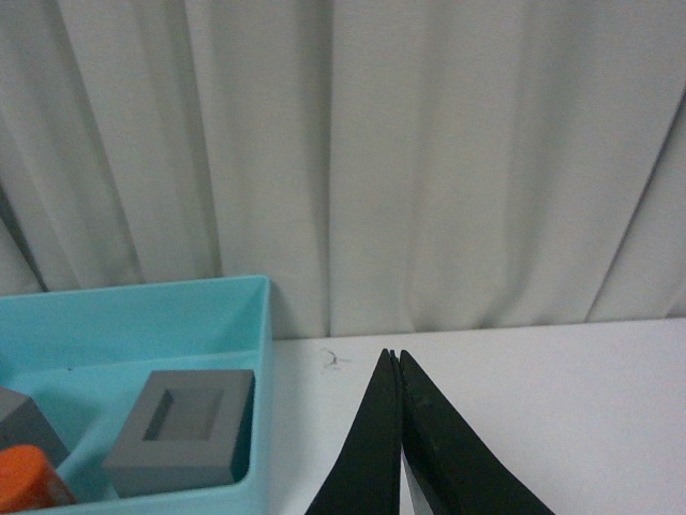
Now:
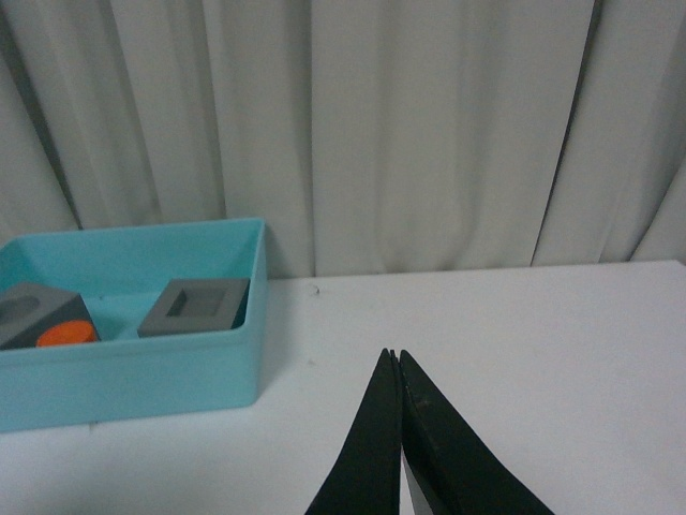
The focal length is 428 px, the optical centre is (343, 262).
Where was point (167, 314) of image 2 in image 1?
[146, 438]
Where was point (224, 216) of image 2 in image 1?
[219, 271]
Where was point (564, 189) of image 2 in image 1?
[638, 240]
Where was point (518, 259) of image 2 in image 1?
[571, 315]
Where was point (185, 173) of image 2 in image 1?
[169, 224]
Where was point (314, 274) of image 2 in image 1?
[328, 333]
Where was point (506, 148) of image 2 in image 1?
[574, 193]
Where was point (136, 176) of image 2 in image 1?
[107, 226]
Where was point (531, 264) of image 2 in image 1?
[586, 320]
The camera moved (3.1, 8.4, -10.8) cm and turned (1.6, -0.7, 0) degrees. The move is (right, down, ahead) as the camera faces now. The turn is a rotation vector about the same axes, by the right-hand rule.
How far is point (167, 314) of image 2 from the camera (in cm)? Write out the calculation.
In image 1: (146, 438)
Lens distortion: small
Corrected for the turn = (146, 438) rotated by (-1.6, 0.7, 0) degrees = (150, 451)
Disparity in y = 451 - 314 = 137 px
Pixels from centre = 451 - 262 = 189 px
Depth = (focal length * move down - pixels from centre * move ahead) / disparity = (428 * 8.4 - 189 * (-10.8)) / 137 = (3595.2 - (-2041.2)) / 137 = 5636.4 / 137 = 41.1 cm
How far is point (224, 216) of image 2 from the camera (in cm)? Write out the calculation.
In image 1: (219, 271)
Lens distortion: small
Corrected for the turn = (219, 271) rotated by (-1.6, 0.7, 0) degrees = (225, 283)
Disparity in y = 283 - 216 = 67 px
Pixels from centre = 283 - 262 = 21 px
Depth = (focal length * move down - pixels from centre * move ahead) / disparity = (428 * 8.4 - 21 * (-10.8)) / 67 = (3595.2 - (-226.8)) / 67 = 3822 / 67 = 57.0 cm
